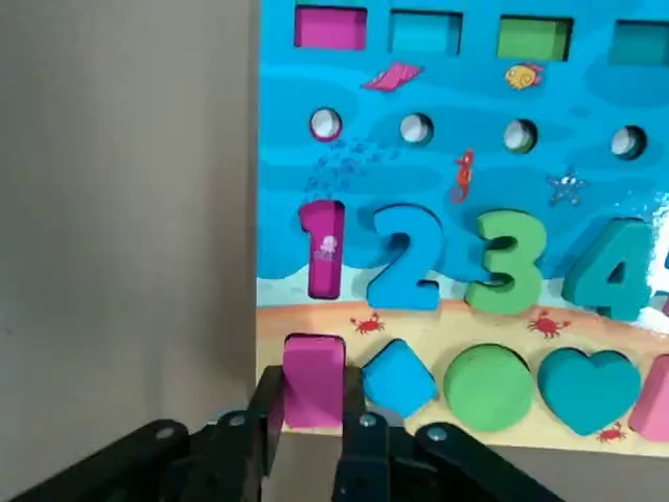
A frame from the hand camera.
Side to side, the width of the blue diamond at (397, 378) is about 0.027 m.
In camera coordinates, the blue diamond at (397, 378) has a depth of 0.169 m.
